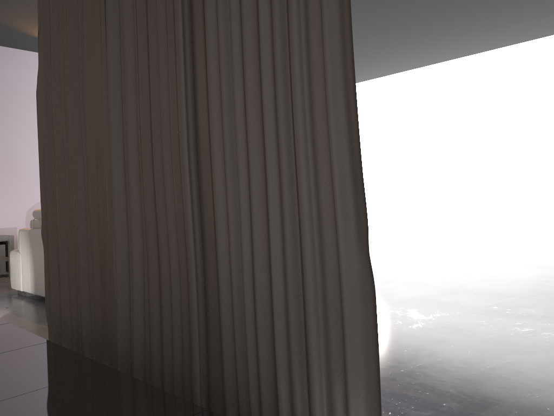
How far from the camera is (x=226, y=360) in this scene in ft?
4.64

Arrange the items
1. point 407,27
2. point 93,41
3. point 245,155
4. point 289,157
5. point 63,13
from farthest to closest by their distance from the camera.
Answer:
point 407,27 > point 63,13 > point 93,41 > point 245,155 > point 289,157

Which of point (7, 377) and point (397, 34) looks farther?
point (397, 34)

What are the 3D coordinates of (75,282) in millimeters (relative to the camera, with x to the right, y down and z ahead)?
(-902, 439, 2146)

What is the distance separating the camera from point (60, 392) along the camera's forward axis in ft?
4.58

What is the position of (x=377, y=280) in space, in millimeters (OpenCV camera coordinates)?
(980, 936, 4679)

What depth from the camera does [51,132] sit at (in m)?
2.33

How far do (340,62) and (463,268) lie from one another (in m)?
4.57

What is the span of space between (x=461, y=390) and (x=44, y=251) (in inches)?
79.6

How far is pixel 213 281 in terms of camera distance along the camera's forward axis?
57.8 inches

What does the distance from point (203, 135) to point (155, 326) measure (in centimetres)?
71

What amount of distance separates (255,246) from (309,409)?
17.0 inches

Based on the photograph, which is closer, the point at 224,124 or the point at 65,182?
the point at 224,124

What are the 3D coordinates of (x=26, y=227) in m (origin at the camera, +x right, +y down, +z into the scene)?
(-3.31, 0.57, 6.33)

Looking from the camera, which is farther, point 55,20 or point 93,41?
point 55,20

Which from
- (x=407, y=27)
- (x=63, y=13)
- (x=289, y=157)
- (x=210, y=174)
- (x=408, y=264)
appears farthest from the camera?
(x=407, y=27)

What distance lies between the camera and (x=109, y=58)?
188 cm

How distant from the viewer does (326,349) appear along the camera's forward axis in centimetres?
116

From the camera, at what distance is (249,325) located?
132 centimetres

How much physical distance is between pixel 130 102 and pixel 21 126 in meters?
5.39

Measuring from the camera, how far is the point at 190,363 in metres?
1.55

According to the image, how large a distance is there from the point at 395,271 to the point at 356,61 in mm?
3880

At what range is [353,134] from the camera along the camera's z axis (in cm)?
108
